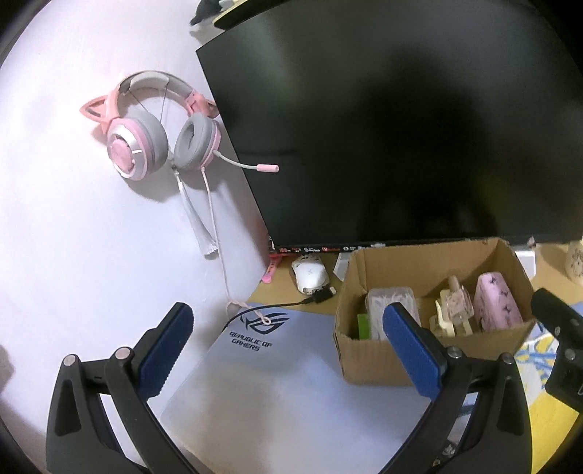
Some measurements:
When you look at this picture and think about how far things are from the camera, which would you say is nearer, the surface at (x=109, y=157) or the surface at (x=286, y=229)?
the surface at (x=109, y=157)
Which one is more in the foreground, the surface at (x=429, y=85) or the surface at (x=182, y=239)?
the surface at (x=429, y=85)
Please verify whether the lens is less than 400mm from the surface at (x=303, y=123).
yes
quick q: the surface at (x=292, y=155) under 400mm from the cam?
yes
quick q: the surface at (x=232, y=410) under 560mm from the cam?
yes
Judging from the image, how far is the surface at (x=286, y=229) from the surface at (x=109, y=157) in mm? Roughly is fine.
roughly 296mm
